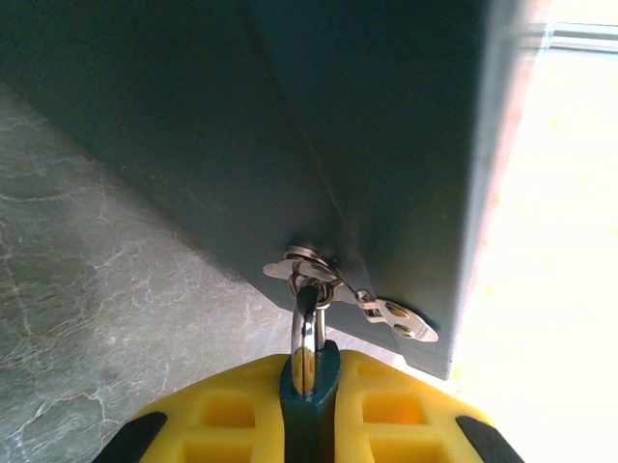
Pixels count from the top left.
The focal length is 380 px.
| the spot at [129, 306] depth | 11.4 cm |
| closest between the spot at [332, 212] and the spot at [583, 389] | The spot at [332, 212] |
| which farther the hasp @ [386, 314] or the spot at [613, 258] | The spot at [613, 258] |
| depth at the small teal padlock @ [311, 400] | 6.7 cm |
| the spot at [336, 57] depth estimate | 3.7 cm |
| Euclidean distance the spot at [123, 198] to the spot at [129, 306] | 3.5 cm |
